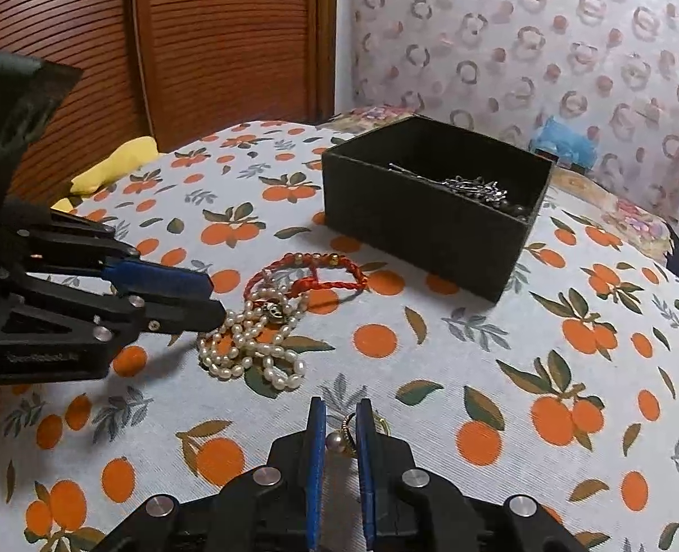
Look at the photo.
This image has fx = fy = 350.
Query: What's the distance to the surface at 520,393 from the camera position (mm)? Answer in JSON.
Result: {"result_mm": 144}
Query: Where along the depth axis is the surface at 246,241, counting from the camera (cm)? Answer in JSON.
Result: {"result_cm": 23.4}
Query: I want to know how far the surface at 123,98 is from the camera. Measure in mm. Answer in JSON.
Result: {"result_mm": 695}
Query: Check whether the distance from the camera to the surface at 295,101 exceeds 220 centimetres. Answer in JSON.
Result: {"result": false}
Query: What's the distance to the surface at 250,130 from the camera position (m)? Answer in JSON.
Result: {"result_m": 0.432}
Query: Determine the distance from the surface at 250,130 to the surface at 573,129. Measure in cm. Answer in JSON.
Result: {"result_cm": 191.3}
